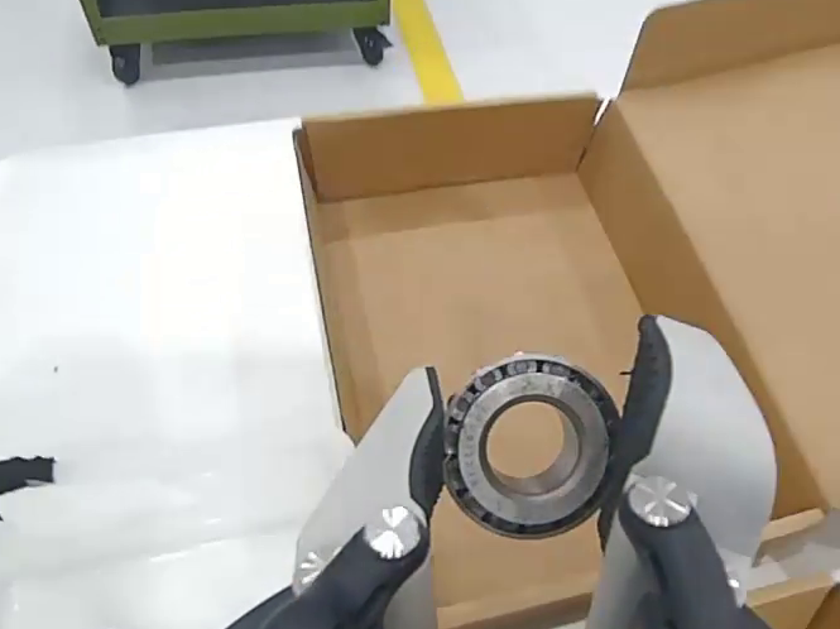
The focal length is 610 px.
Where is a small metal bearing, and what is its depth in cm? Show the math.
Pixel: (543, 504)
Opposite edges: (515, 536), (541, 356)
Size in the image = sqrt((541 - 515)^2 + (536 - 356)^2) = 182 px
Actual size ≈ 3.6 cm
Distance from the camera = focal length * actual size / size in the image = 610 * 3.6 / 182 = 12.1 cm
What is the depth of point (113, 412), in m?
0.34
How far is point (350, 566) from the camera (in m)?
0.08
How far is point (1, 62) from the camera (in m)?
1.32
